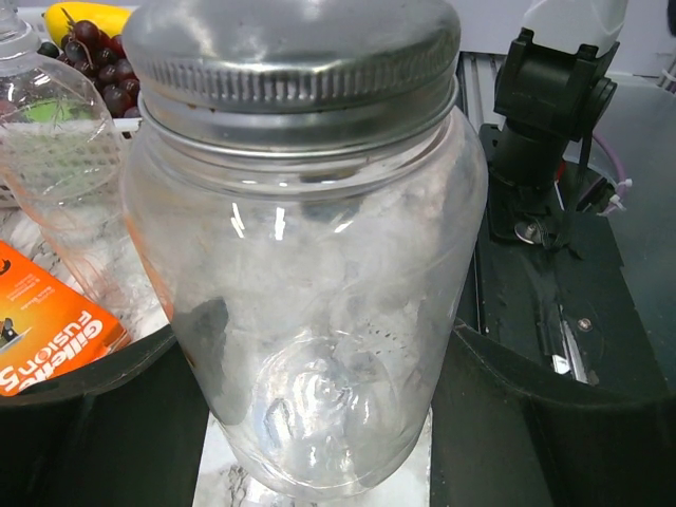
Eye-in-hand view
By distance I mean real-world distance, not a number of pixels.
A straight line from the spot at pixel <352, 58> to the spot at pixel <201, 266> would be 4 centimetres long.
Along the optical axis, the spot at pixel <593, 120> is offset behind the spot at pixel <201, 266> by 27 centimetres.
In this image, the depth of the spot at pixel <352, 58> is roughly 5 centimetres.
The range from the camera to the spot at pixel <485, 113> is 55 centimetres.
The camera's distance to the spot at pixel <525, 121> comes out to 36 centimetres.
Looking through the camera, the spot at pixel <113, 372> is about 8 centimetres away.
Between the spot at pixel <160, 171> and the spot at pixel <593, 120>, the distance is 37 centimetres.
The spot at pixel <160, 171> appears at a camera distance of 6 centimetres.
